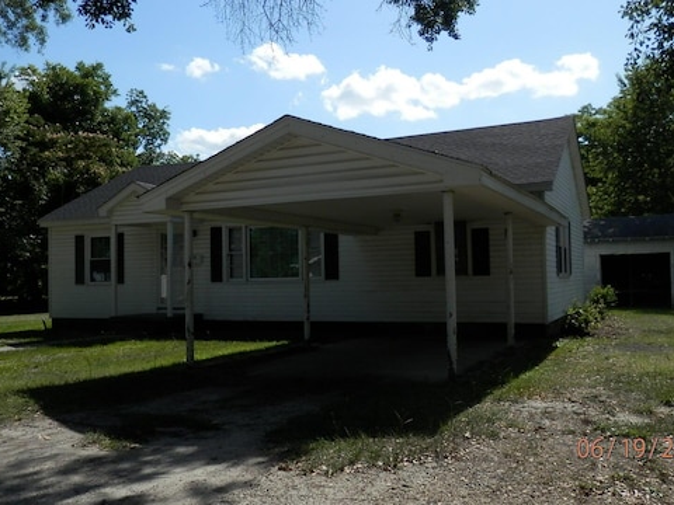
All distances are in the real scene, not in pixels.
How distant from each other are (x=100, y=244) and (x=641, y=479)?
16.6m

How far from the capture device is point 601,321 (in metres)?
17.2

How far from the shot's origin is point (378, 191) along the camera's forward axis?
8.39 m

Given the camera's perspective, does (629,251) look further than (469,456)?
Yes

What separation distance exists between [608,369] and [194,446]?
6002 mm

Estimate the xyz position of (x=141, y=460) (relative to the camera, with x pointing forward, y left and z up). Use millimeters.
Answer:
(5320, 1569, -1670)

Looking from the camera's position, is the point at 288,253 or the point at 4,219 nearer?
the point at 288,253

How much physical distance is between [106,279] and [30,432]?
12.6 m

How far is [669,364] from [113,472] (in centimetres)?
786

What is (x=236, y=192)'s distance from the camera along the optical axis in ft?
30.9

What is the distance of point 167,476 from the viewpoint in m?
4.87

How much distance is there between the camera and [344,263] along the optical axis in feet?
50.3

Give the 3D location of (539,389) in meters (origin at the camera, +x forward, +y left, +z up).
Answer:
(7.72, -2.32, -1.57)

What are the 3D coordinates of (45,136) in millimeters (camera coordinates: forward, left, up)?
(33664, 14817, 5890)

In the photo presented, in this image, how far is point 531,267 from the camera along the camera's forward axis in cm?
1334

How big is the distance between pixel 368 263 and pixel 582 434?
9.53m

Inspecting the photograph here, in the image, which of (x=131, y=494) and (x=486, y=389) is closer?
(x=131, y=494)

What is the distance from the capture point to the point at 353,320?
15184 millimetres

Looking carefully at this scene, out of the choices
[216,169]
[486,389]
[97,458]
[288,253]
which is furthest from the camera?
[288,253]

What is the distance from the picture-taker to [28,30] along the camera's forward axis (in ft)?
52.6

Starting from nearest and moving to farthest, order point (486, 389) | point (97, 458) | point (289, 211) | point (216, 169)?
point (97, 458) < point (486, 389) < point (216, 169) < point (289, 211)

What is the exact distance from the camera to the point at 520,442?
547 cm

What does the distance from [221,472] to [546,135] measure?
12.2 meters
